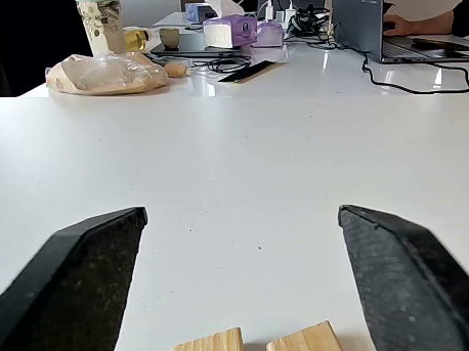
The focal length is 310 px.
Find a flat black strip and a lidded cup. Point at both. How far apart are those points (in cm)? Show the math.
Flat black strip: pixel (249, 70), depth ≈ 66.1 cm
Lidded cup: pixel (100, 15), depth ≈ 61.6 cm
Difference across the image ≈ 30.9 cm
Depth difference = 66.1 − 61.6 = 4.5 cm
Distance = √(difference across the image² + depth difference²) = √(30.9² + 4.5²) = 31.2 cm
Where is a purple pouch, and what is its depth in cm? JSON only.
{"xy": [257, 31], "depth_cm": 87.0}
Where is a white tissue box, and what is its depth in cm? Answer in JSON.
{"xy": [224, 33], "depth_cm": 75.9}
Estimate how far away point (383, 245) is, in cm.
7.2
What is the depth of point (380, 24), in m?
0.67
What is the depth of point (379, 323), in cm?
7.4
